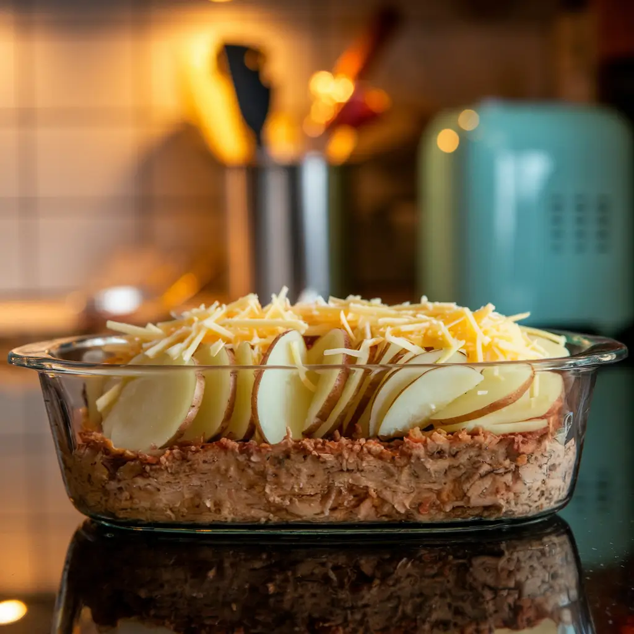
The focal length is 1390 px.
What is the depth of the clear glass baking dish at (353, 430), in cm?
77.4
